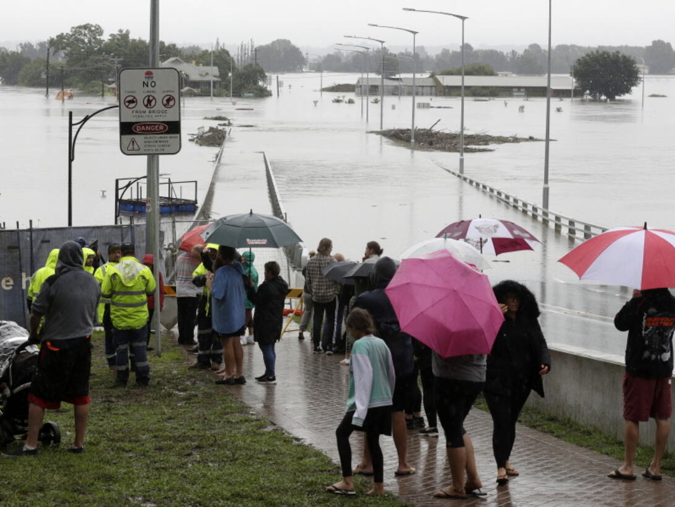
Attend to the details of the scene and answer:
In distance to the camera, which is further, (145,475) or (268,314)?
(268,314)

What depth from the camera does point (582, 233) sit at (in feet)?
117

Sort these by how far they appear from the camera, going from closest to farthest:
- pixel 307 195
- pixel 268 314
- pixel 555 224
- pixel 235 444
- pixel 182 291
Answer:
pixel 235 444 < pixel 268 314 < pixel 182 291 < pixel 555 224 < pixel 307 195

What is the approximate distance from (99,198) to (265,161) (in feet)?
40.4

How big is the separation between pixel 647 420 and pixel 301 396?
416 cm

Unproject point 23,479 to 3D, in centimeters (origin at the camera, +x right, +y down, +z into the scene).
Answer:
(-223, 160, 724)

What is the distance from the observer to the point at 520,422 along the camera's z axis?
10.3 metres

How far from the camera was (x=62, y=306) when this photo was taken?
8081 millimetres

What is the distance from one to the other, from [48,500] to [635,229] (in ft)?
15.7

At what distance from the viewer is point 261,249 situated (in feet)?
84.7

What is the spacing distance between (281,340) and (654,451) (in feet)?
26.3

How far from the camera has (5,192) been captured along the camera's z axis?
55814 millimetres

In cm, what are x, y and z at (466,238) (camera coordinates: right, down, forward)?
(167, -19, 1315)

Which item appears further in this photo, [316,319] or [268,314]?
[316,319]

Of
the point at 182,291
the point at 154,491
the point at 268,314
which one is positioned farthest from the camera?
the point at 182,291

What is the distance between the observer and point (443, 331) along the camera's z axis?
706 centimetres

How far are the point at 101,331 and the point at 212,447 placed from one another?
7685 millimetres

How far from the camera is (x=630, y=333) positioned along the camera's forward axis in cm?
800

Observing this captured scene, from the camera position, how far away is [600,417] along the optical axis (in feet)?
32.0

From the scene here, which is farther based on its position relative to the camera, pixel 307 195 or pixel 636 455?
pixel 307 195

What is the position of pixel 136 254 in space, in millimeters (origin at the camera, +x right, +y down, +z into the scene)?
(-3600, 22, 18200)

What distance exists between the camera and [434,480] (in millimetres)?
7894

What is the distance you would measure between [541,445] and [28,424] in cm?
447
